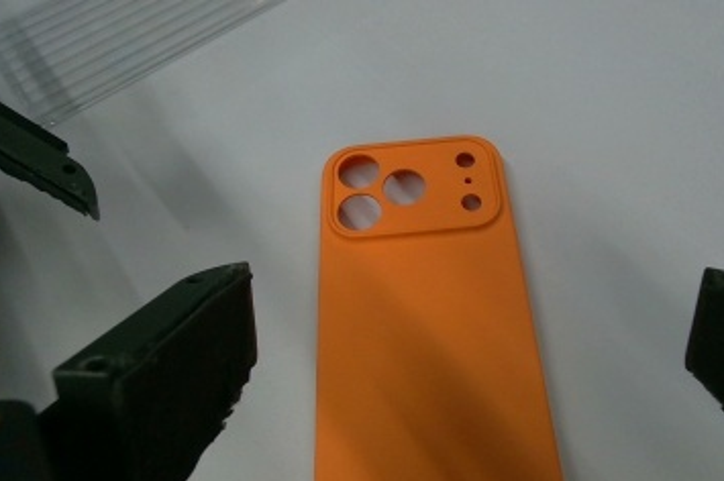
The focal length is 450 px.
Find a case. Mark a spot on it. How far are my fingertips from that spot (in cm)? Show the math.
Where the fingertips would meet: at (460, 270), depth ≈ 11.2 cm
Case: at (423, 337), depth ≈ 15.2 cm
Ahead = object depth - fingertip depth = 15.2 - 11.2 = 4.0 cm
Right of the fingertips ≈ -1.0 cm
Down from the fingertips ≈ 2.5 cm
Distance = sqrt(ahead^2 + right^2 + down^2) = sqrt(4.0^2 + (-1.0)^2 + 2.5^2) = 4.8 cm
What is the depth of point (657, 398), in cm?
14.9
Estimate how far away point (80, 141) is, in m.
0.219
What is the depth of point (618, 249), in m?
0.174
